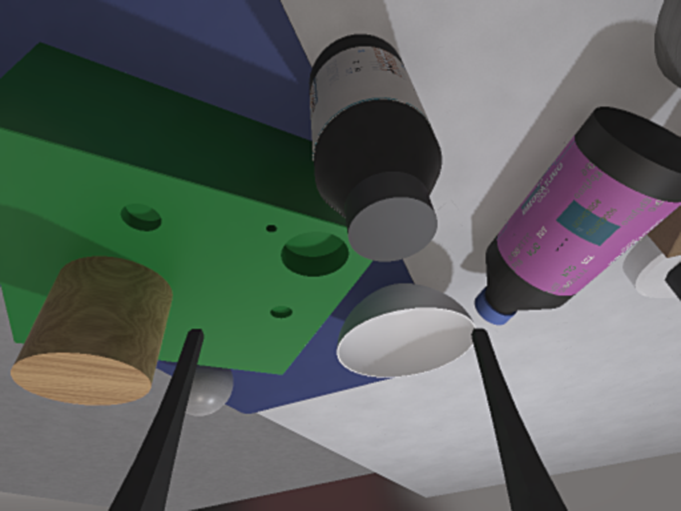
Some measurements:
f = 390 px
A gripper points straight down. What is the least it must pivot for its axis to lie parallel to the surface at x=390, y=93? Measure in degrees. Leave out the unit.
0
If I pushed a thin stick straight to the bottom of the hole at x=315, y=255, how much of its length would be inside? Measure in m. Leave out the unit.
0.014
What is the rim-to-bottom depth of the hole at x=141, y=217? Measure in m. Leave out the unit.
0.007
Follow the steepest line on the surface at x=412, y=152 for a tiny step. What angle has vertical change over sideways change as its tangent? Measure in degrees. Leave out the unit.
61
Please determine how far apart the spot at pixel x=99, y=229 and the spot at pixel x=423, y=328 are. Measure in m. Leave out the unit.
0.271
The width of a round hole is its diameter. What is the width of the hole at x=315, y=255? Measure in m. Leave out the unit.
0.034
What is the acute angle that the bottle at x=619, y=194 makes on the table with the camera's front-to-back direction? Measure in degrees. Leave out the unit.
19
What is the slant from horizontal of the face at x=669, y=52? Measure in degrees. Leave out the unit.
90
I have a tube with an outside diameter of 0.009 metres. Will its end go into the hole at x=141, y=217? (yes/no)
yes
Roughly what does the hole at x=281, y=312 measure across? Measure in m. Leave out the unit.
0.013
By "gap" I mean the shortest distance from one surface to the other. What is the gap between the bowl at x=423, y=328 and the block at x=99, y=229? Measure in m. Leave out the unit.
0.033
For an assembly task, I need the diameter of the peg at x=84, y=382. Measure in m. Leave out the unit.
0.054
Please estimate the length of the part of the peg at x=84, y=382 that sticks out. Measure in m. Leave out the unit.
0.050
